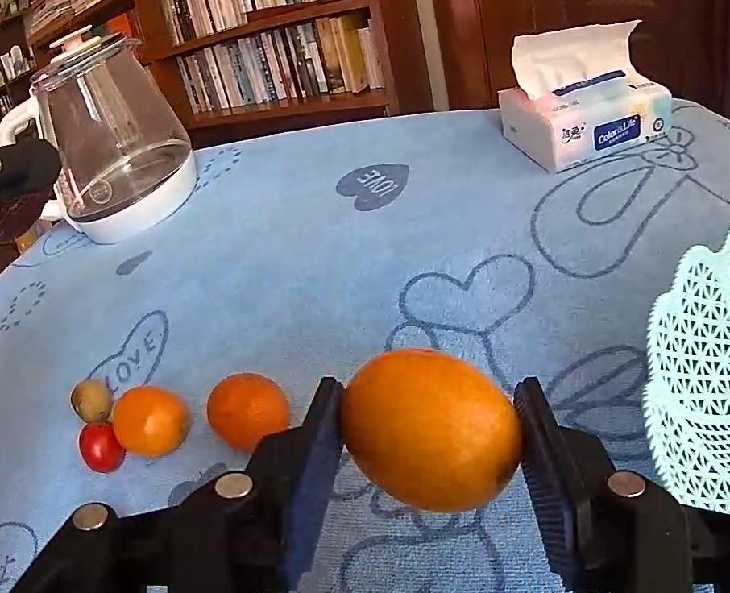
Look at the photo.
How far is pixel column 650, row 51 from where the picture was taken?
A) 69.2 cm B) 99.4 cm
B) 99.4 cm

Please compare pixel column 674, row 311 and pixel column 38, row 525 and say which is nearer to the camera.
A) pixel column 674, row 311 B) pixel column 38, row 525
A) pixel column 674, row 311

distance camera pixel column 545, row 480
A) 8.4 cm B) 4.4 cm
A) 8.4 cm

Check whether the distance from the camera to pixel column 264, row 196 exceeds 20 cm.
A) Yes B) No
A) Yes

